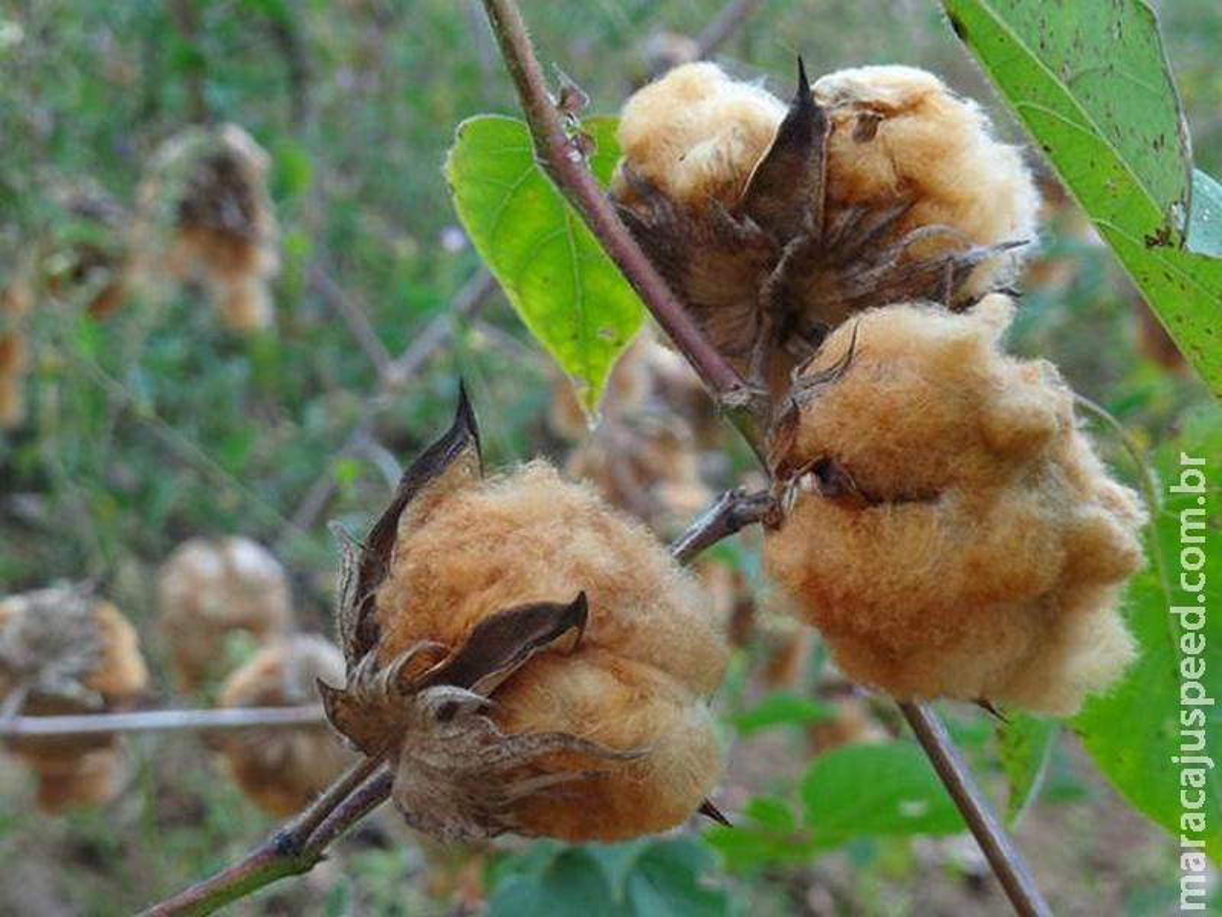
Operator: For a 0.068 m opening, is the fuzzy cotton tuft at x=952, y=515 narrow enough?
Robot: Yes
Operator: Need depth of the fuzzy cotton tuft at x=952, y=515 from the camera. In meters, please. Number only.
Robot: 0.287
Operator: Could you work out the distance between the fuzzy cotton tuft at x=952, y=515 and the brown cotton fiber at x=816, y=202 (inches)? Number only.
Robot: 2.3
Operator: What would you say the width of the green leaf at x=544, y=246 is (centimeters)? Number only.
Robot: 2.8
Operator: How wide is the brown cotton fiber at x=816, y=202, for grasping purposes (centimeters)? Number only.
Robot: 5.7
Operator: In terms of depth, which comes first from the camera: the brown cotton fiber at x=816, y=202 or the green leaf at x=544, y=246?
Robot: brown cotton fiber
